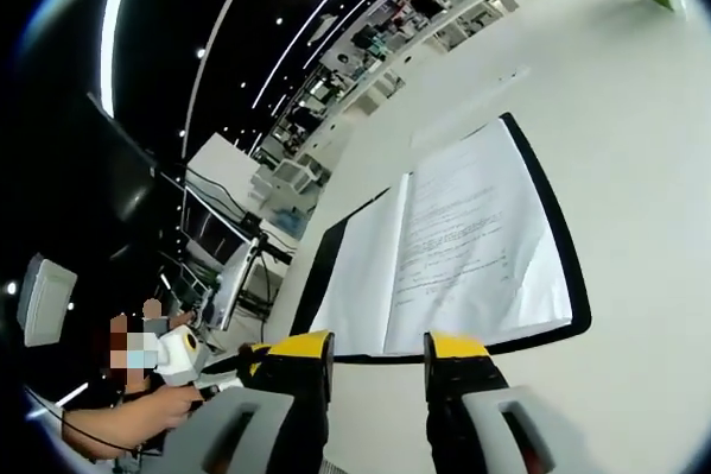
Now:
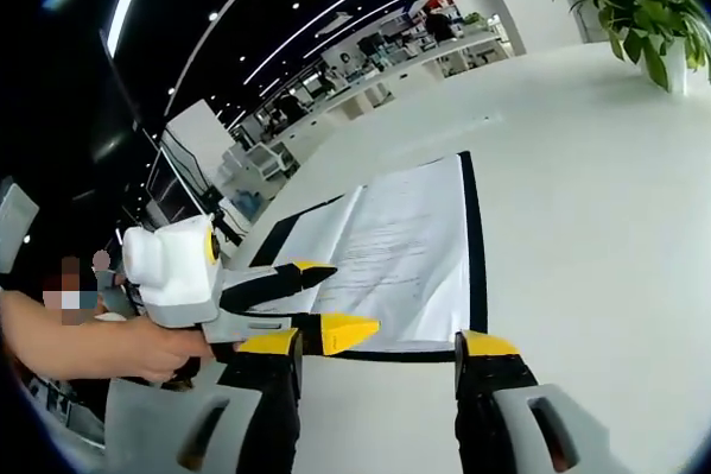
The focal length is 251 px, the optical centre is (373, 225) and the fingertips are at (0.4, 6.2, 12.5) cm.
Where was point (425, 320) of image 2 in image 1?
[526, 302]
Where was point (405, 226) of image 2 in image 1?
[470, 205]
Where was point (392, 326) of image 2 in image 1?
[487, 316]
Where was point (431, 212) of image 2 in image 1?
[493, 183]
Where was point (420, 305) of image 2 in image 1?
[516, 287]
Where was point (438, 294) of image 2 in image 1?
[532, 270]
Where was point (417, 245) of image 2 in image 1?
[490, 222]
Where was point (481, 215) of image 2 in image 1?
[547, 177]
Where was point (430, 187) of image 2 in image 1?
[482, 158]
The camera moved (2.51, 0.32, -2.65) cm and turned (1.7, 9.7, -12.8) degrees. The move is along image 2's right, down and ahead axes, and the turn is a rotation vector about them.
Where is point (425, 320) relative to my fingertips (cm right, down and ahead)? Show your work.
Match in image 1: (526, 302)
Lens distortion: too large to triangulate
Depth ≈ 18.6 cm
Right of the camera ≈ 4.1 cm
Down from the camera ≈ 7.5 cm
From the fingertips = (right, down, depth) − fingertips = (4.1, 7.5, 18.6) − (0.4, 6.2, 12.5) = (3.7, 1.3, 6.1) cm
Between the fingers? no
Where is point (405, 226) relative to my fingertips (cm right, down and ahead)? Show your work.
Match in image 1: (470, 205)
Lens distortion: too large to triangulate
Depth ≈ 30.9 cm
Right of the camera = (x − centre x) × depth / focal length = (405 − 373) × 30.9 / 251 = 3.9 cm
Down from the camera = (y − centre y) × depth / focal length = (226 − 225) × 30.9 / 251 = 0.1 cm
From the fingertips = (right, down, depth) − fingertips = (3.9, 0.1, 30.9) − (0.4, 6.2, 12.5) = (3.5, -6.1, 18.4) cm
Between the fingers? no
